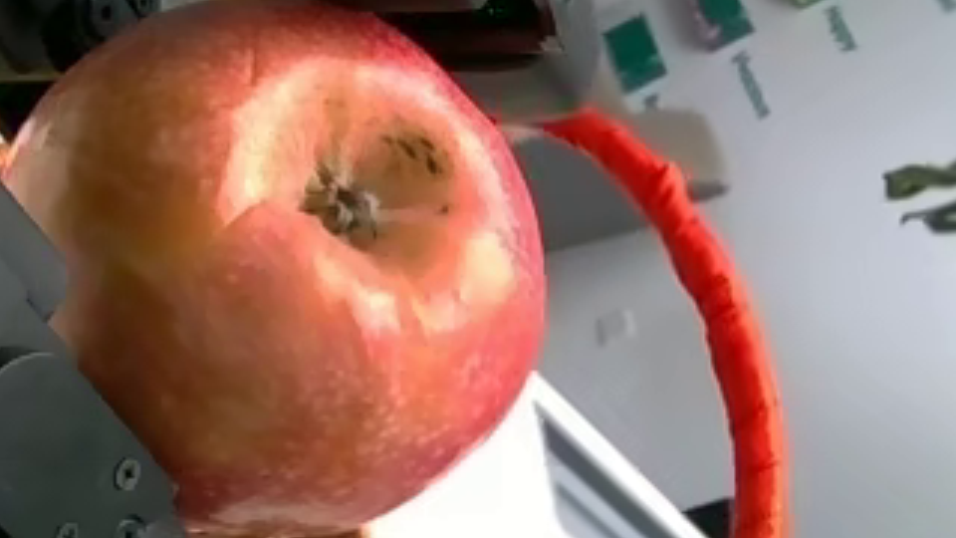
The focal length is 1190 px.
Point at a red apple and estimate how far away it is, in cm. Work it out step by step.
Location: (288, 219)
Edge pixels: (137, 27), (442, 470)
Size in the image = √((442 - 137)² + (470 - 27)²) = 538 px
Actual size ≈ 6.1 cm
Depth = focal length × actual size / size in the image = 1190 × 6.1 / 538 = 13.5 cm
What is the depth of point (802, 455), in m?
2.63
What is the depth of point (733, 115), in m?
3.21
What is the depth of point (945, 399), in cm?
253.2
